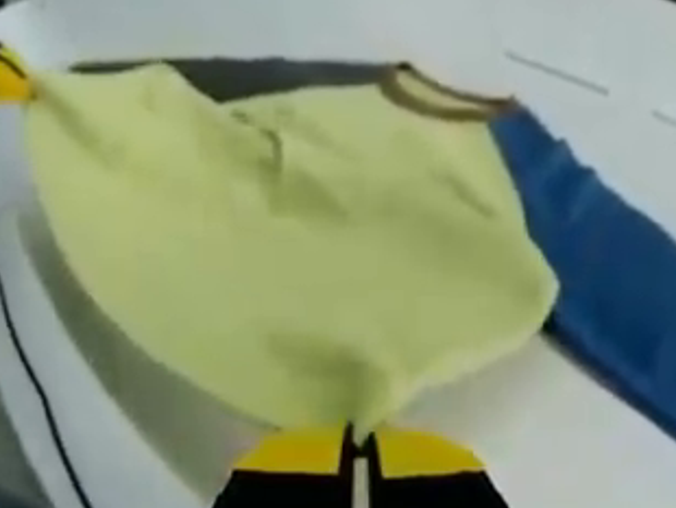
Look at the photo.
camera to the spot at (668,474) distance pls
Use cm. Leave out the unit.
16.6
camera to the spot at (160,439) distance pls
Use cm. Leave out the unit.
20.7
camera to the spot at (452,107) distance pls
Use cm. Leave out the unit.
38.7
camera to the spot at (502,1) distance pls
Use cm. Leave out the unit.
62.0
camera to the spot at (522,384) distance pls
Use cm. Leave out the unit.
21.4
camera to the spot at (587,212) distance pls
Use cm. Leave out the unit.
29.0
